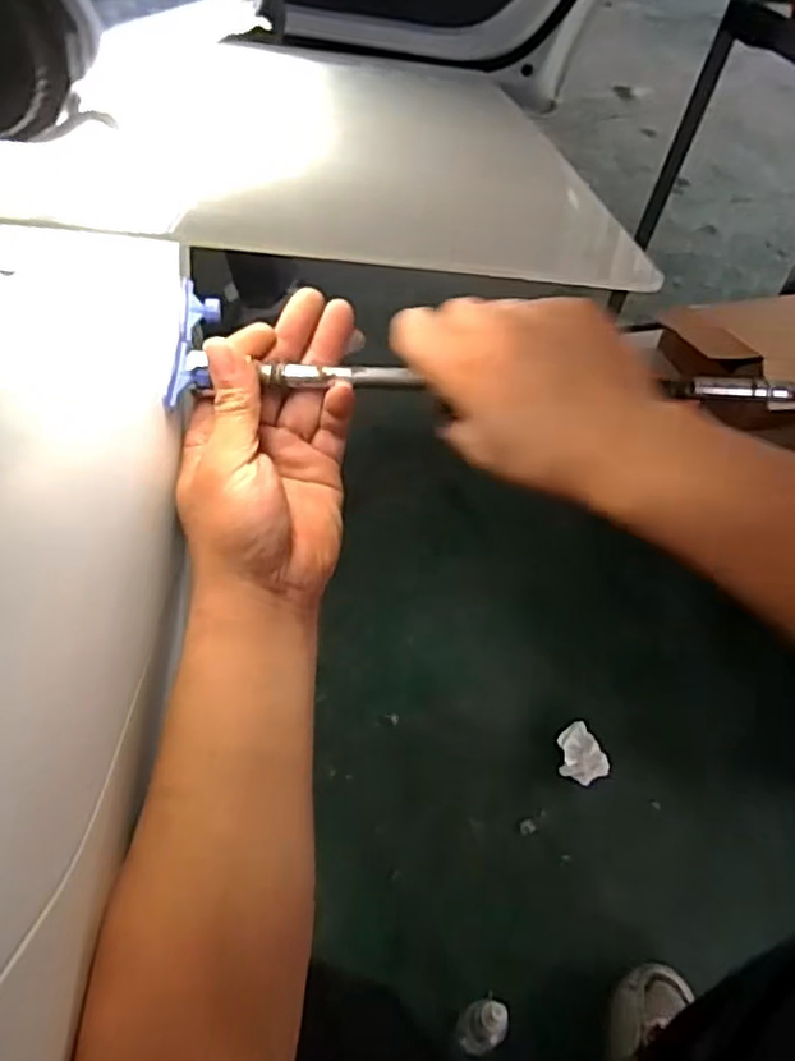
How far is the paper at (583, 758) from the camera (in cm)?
101.4
